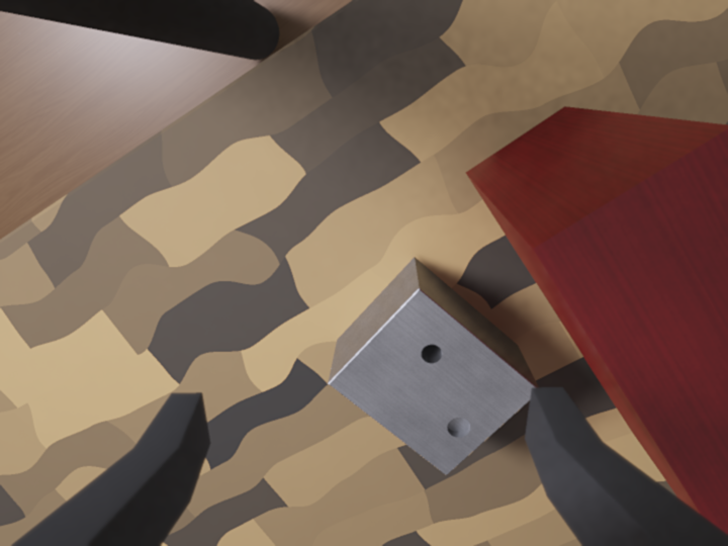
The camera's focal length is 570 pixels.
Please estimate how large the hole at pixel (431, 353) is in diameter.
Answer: 0.011 m
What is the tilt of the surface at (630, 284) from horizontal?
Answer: 0°
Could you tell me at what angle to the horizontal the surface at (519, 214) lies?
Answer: 90°
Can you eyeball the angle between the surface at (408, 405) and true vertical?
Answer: 90°
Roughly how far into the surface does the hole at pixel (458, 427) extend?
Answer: 0.006 m
